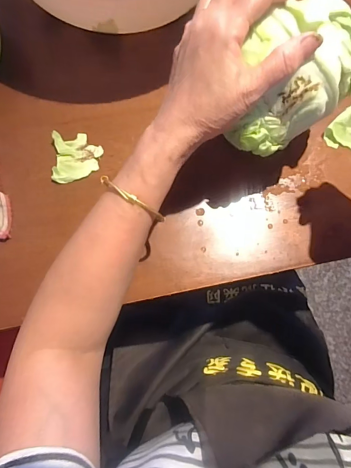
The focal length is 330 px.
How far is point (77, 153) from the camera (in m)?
0.360
